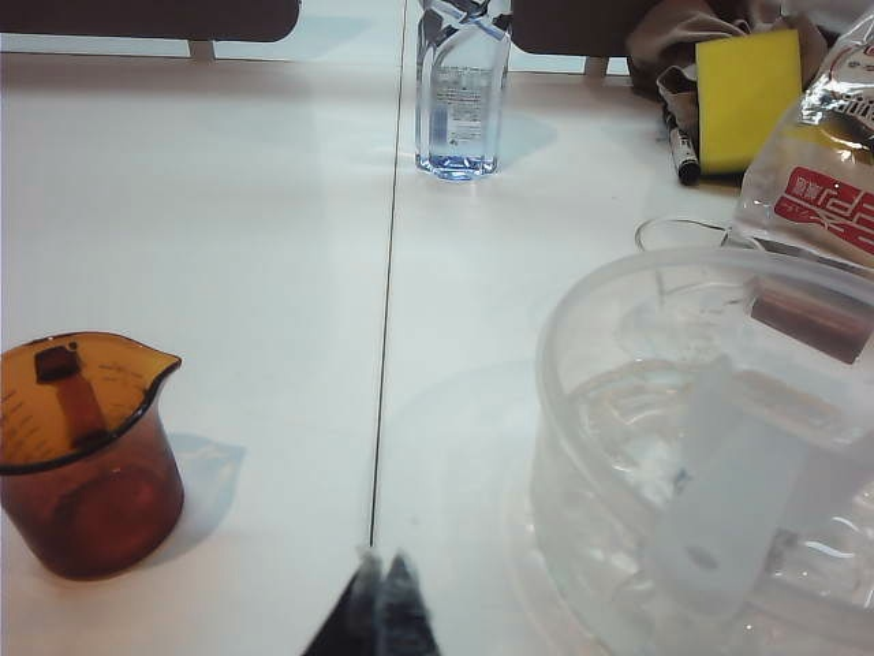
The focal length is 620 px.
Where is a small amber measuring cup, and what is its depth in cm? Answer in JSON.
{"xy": [86, 453], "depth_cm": 17.0}
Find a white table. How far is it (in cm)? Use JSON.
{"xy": [205, 248], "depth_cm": 36.4}
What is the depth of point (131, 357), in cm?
20.7
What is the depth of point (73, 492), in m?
0.178
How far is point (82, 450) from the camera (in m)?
0.170
